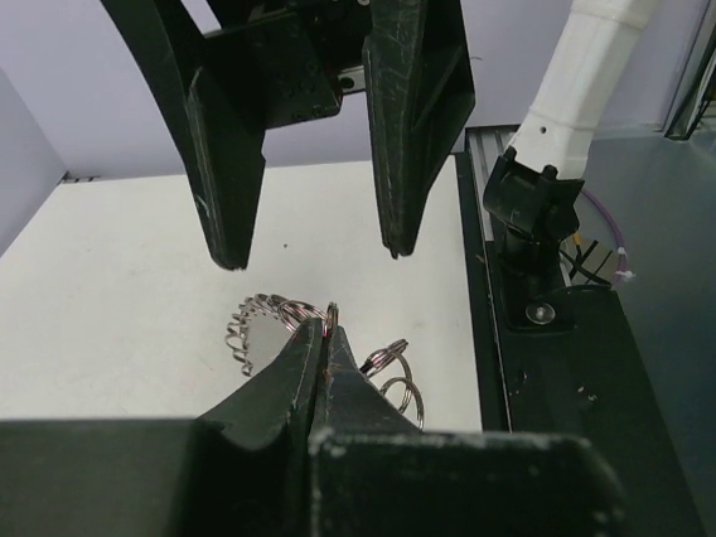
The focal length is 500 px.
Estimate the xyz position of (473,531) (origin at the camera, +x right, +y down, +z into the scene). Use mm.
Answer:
(7, 16, 29)

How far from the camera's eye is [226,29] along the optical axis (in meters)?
0.18

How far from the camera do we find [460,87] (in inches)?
6.81

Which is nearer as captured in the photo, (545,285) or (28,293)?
(545,285)

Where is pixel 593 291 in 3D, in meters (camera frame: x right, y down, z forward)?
(0.263, 0.026, 0.562)

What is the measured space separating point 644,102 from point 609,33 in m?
0.40

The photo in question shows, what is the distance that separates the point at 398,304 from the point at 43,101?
71.4 centimetres

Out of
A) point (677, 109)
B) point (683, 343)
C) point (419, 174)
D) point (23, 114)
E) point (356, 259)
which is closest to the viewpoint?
point (419, 174)

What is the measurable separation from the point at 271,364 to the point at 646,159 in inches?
30.17

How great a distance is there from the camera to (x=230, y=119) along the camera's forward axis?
18.4 centimetres

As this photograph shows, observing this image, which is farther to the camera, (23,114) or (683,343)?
(23,114)

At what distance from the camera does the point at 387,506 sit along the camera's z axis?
0.03 meters

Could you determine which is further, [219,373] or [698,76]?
[698,76]

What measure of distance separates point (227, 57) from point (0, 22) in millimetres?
801

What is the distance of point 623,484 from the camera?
0.42m

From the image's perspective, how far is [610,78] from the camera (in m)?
0.44

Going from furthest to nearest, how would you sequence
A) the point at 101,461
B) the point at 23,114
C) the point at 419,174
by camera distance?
the point at 23,114 → the point at 419,174 → the point at 101,461

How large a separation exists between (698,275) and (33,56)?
3.235 ft

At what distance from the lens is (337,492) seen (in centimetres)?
3.1

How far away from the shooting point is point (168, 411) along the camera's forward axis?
520 mm

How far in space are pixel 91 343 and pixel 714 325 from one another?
704 millimetres

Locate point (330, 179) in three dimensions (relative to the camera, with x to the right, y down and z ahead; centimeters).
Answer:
(-4.3, -13.8, 77.6)

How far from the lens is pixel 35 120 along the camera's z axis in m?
0.85
